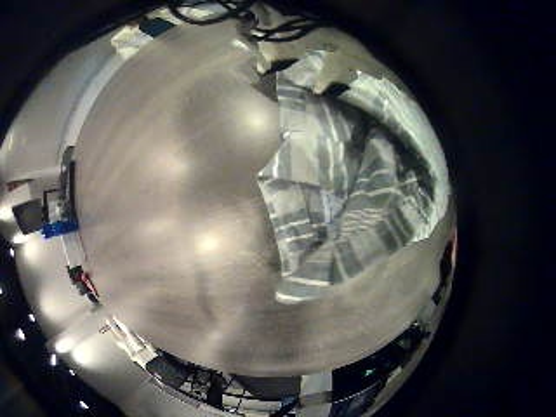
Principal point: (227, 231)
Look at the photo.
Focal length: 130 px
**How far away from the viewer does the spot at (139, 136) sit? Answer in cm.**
Roughly 15.3cm from the viewpoint.

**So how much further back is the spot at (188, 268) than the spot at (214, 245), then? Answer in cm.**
2.2cm, approximately.

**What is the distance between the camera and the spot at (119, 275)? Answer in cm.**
I'd say 27.4cm.

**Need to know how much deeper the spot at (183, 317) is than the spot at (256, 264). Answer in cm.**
It's 7.0cm deeper.

